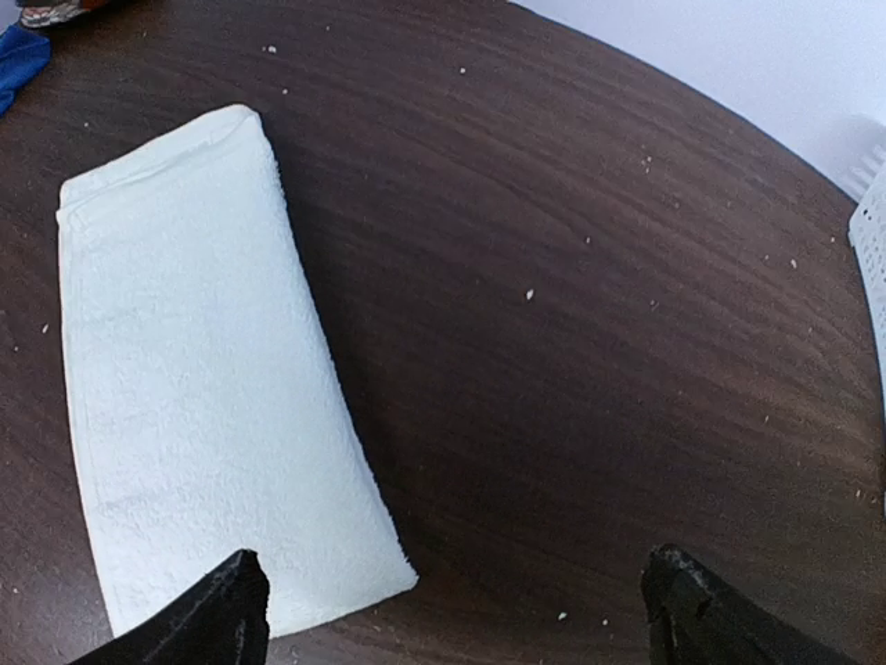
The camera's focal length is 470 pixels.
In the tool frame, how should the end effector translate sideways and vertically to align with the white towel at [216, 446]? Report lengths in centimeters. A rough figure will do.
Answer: The sideways and vertical offset from the gripper's axis to the white towel at [216, 446] is 9 cm to the left and 2 cm down.
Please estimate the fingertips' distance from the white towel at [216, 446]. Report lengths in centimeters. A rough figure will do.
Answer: Straight-line range from the fingertips to the white towel: 12 cm.
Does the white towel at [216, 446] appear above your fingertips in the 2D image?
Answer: Yes.
